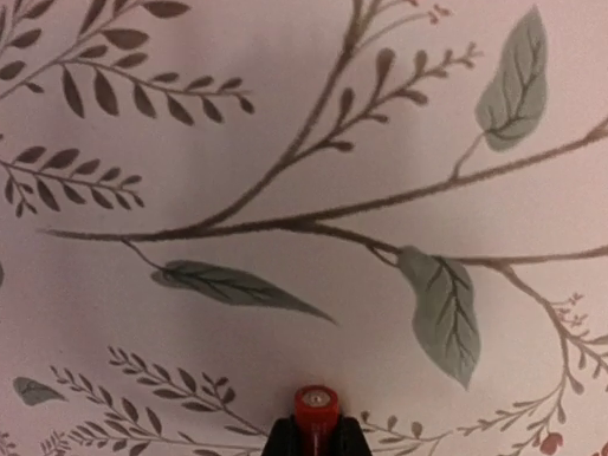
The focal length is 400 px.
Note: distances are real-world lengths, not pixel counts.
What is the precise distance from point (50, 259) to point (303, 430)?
0.248ft

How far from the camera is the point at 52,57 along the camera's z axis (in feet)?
0.246

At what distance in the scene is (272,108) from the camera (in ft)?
0.247

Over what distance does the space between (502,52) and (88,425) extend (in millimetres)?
149

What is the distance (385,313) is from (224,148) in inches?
1.91

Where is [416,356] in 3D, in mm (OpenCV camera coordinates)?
(26, 30, 87)

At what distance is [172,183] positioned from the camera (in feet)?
0.266

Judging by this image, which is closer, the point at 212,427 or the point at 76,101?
the point at 76,101

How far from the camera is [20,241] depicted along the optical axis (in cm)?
8.8

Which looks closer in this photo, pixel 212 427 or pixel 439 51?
pixel 439 51

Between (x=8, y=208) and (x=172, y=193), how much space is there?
0.050 meters

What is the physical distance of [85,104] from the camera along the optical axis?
7.8cm

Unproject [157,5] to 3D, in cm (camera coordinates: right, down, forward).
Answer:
(-3.0, -4.6, 7.1)

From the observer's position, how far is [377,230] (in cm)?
8.0

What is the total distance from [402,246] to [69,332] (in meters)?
0.088

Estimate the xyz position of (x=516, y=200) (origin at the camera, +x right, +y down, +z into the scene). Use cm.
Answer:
(4.4, -0.6, 7.6)

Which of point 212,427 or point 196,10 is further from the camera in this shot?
point 212,427

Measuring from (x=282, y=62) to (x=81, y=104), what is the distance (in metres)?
0.046

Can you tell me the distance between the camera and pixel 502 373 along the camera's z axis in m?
0.087

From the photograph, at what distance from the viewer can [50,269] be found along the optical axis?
0.090 meters

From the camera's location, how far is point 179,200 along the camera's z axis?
0.082 metres
